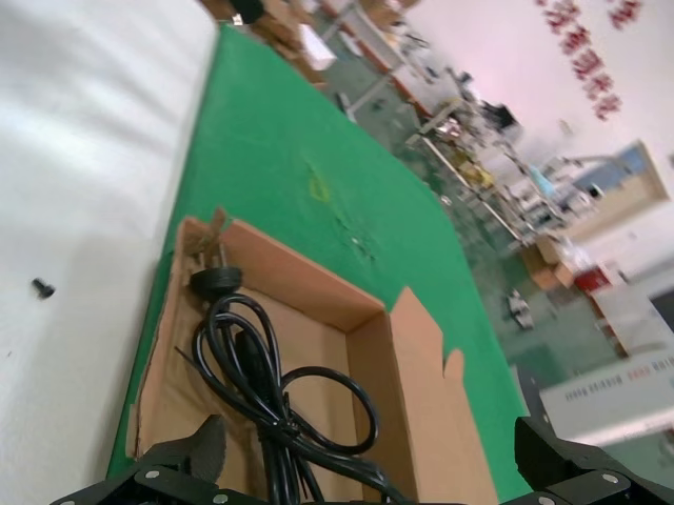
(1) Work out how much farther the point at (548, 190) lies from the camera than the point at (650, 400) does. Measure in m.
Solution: 3.14 m.
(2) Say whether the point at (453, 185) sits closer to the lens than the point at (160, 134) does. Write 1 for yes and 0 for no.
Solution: 0
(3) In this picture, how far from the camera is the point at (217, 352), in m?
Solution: 0.26 m.
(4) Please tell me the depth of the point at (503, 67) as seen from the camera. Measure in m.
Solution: 4.58 m.
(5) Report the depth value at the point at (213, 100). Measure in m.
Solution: 0.46 m.
